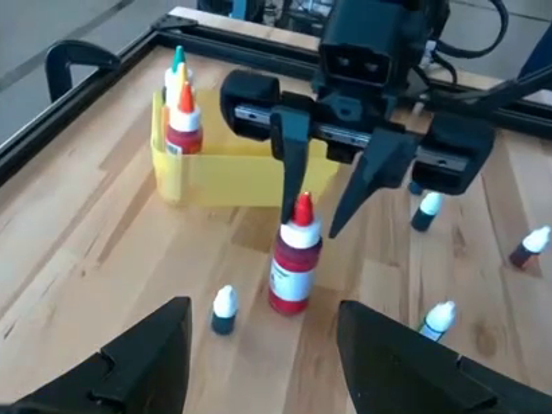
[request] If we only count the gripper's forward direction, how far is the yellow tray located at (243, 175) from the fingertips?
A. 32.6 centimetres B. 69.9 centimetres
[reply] A
